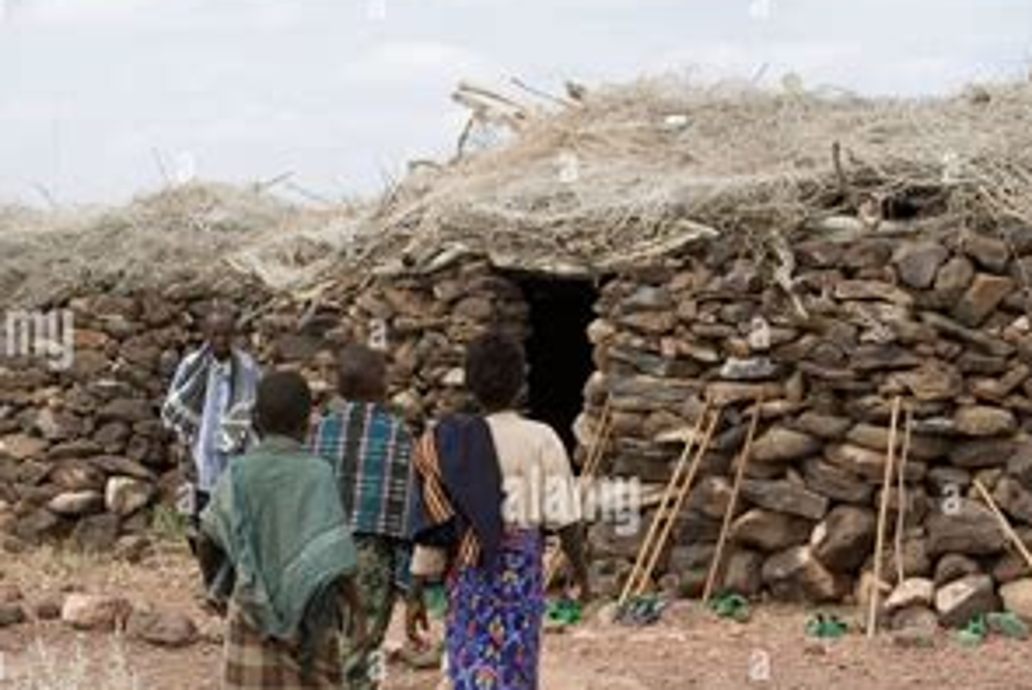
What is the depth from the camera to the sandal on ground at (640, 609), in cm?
854.7
